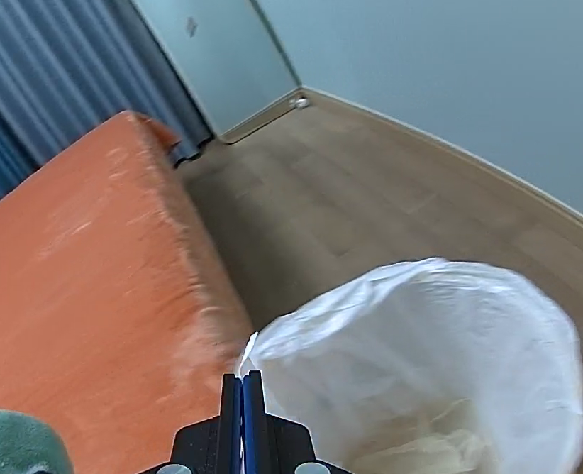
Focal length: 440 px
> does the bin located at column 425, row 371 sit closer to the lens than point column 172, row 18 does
yes
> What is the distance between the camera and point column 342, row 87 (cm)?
176.5 centimeters
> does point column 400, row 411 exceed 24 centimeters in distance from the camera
yes
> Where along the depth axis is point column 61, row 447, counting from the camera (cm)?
15.9 centimeters
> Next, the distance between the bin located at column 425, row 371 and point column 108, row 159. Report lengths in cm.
99.0 centimeters
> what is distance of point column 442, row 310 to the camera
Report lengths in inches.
14.5 inches
